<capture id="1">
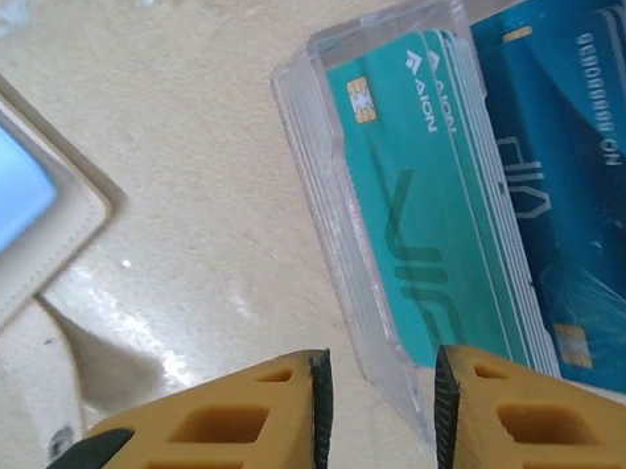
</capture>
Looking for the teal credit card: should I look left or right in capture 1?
right
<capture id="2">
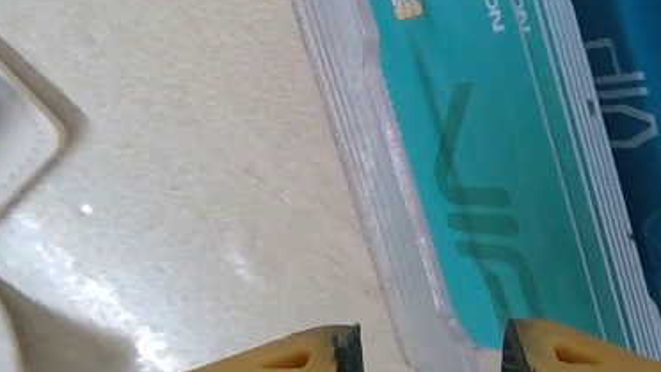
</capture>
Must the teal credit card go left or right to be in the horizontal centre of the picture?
left
